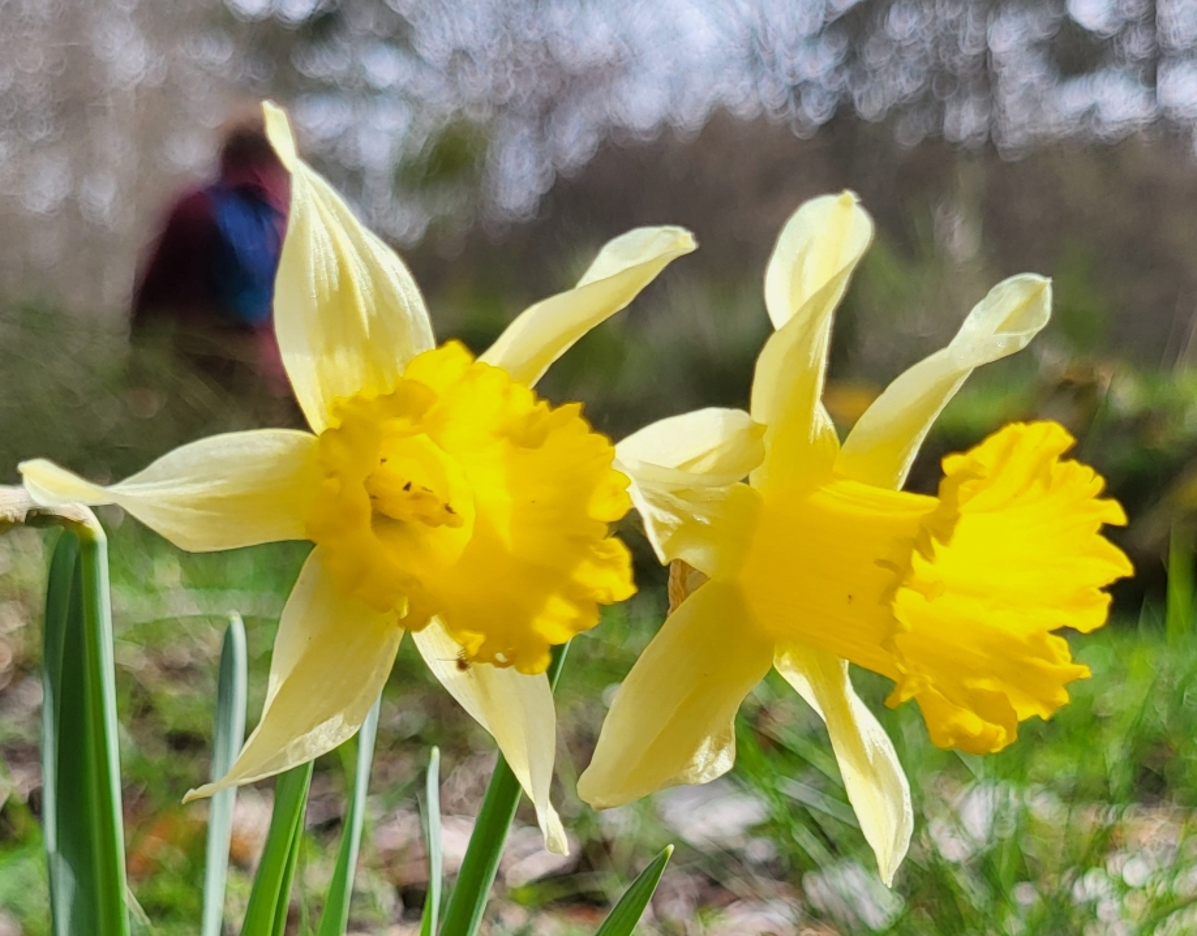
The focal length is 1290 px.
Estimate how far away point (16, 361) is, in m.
4.09
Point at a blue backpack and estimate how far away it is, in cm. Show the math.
Location: (245, 253)
Endpoints: (240, 189), (249, 325)
Size in pixels = √((249 - 240)² + (325 - 189)²) = 136 px
Actual size ≈ 44.9 cm
Depth = focal length × actual size / size in pixels = 1290 × 44.9 / 136 = 425.9 cm
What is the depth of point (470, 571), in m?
1.37
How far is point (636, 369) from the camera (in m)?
5.00
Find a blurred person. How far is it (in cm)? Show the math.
Location: (222, 267)
Endpoints: (211, 380), (240, 116)
Size in pixels = √((240 - 211)² + (380 - 116)²) = 266 px
Actual size ≈ 88.2 cm
Depth = focal length × actual size / size in pixels = 1290 × 88.2 / 266 = 427.7 cm
